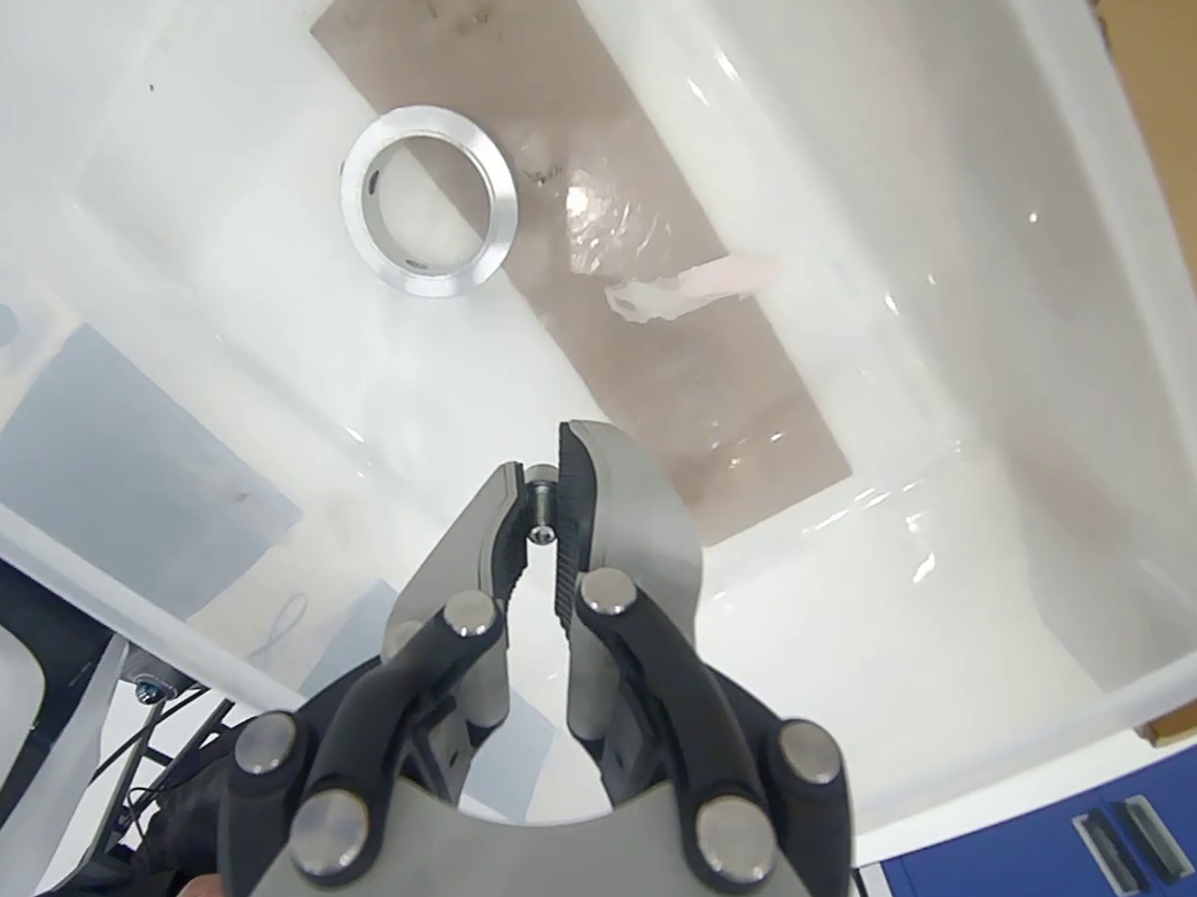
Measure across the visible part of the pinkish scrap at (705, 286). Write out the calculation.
Physical span ~ 5.0 cm
Endpoints: (613, 309), (776, 269)
Span in pixels = sqrt((776 - 613)**2 + (309 - 269)**2) = 168 px
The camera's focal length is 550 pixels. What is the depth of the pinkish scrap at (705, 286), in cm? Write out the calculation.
Distance from the camera = focal length * physical span / span in pixels = 550 * 5.0 / 168 = 16.4 cm
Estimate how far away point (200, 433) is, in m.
0.204
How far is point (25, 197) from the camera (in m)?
0.161
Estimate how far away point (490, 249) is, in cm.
16.0
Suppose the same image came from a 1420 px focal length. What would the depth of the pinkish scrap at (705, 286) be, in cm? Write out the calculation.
Distance from the camera = focal length * physical span / span in pixels = 1420 * 5.0 / 168 = 42.3 cm
